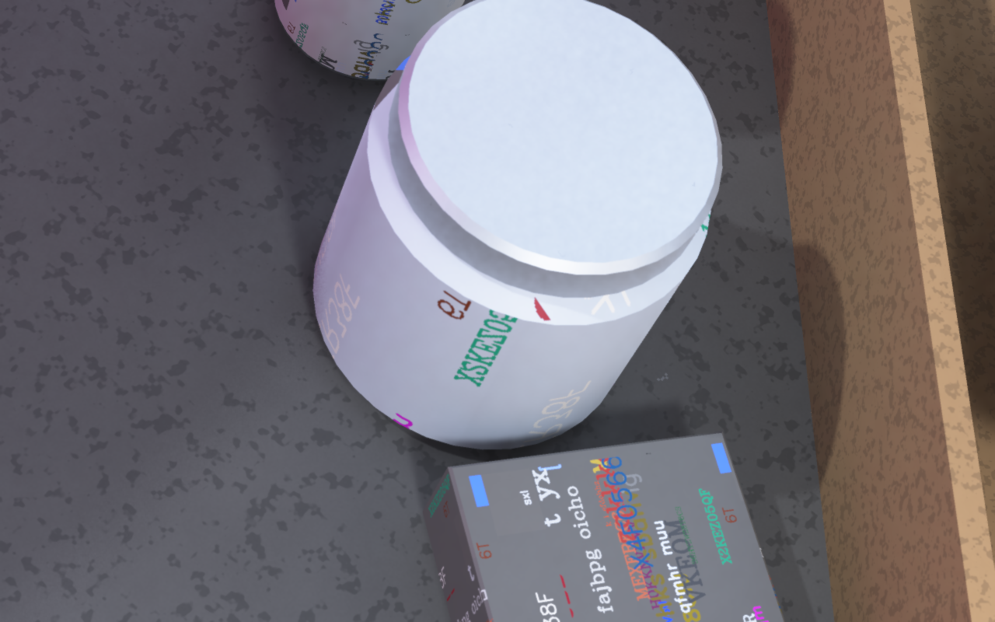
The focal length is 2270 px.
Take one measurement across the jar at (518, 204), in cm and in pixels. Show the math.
Physical span ~ 12.0 cm
Opposite edges: (381, 411), (638, 24)
Span in pixels = sqrt((638 - 381)**2 + (411 - 24)**2) = 465 px
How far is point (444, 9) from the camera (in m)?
0.629
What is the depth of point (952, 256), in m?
0.673
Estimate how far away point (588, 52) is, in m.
0.556
